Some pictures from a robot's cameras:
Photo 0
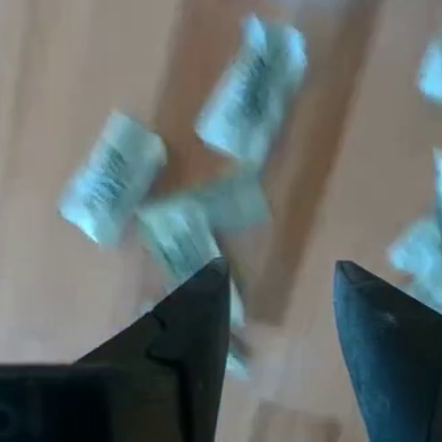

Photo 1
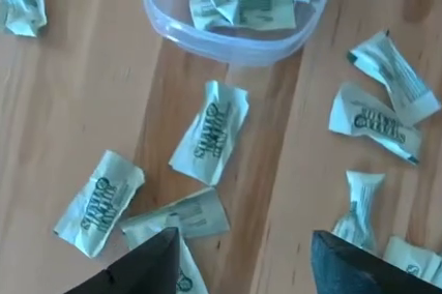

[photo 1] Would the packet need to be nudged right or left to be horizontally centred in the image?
right
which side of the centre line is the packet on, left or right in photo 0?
left
